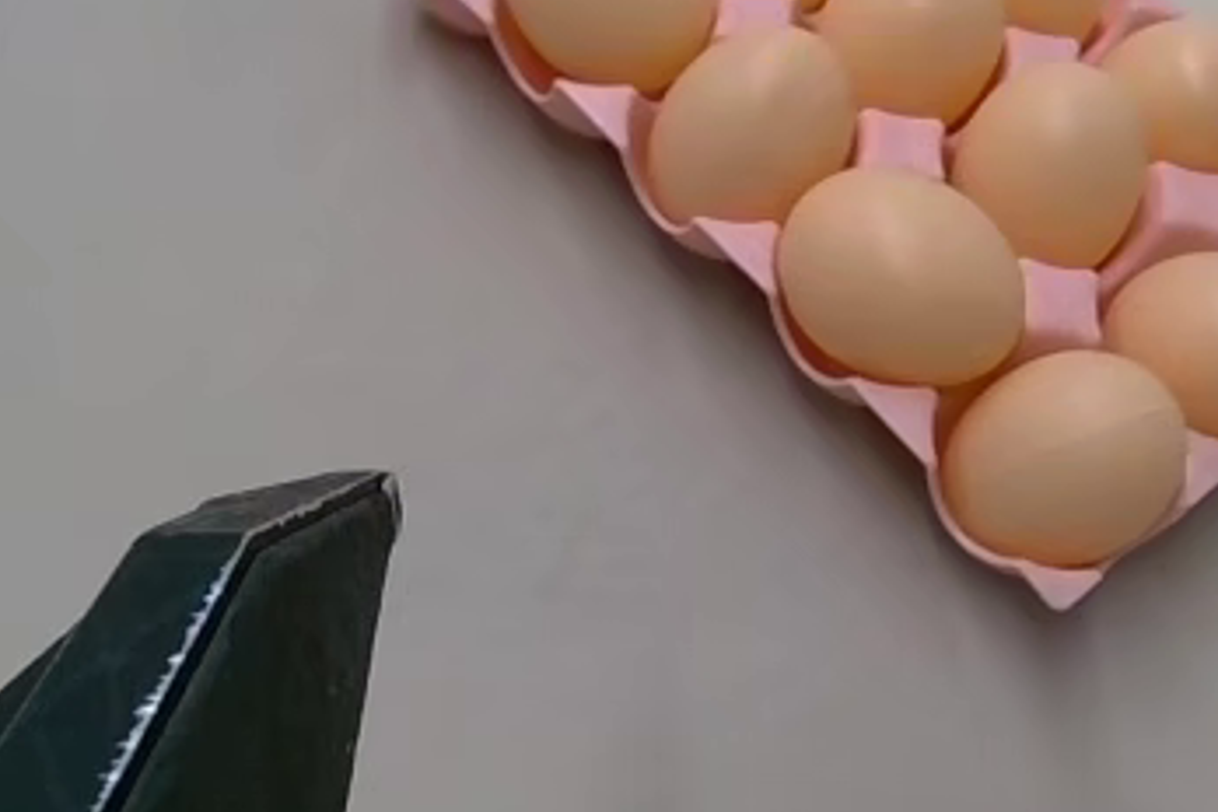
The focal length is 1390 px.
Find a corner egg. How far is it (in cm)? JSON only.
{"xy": [757, 120], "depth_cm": 27.3}
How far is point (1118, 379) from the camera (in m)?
0.252
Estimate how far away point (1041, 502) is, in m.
0.250
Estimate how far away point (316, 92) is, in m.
0.321
